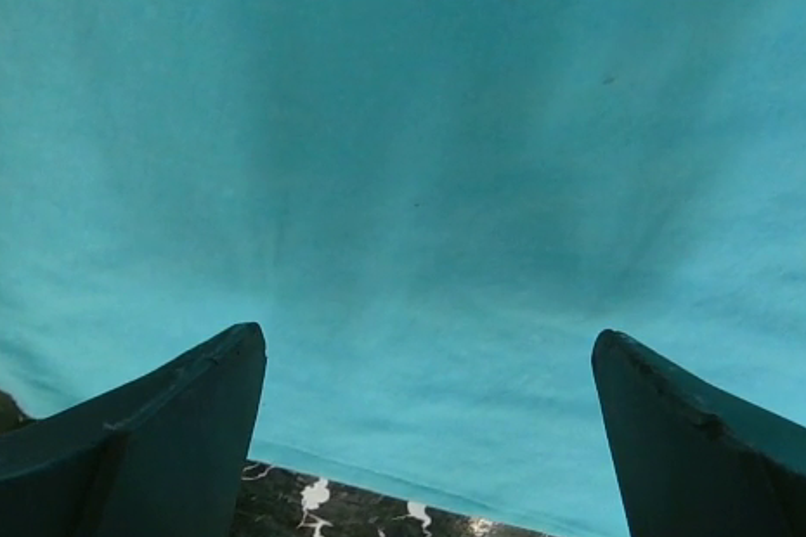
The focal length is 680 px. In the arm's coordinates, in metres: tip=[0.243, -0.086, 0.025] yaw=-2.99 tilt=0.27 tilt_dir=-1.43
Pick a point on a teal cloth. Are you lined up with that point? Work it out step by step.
Teal cloth: at (437, 108)
Where the gripper would land: (429, 296)
Offset right in the image ≈ 0.001 m
Offset up in the image ≈ 0.048 m
Image right, in the arm's axes = (cos(yaw), sin(yaw)) = (cos(-2.99), sin(-2.99)) = (-0.989, -0.151)
Image up, in the arm's axes = (-sin(yaw), cos(yaw)) = (0.151, -0.989)
Move = offset right × image right + offset up × image up = 0.001 × (-0.989, -0.151) + 0.048 × (0.151, -0.989) = (0.006, -0.048) m
New position = tip + move = (0.243, -0.086) + (0.006, -0.048) = (0.249, -0.134) m
Distance to move = √(0.006² + (-0.048)²) = 0.048 m
Lined up (within 0.02 m)? 0.048 ≥ 0.02, so no
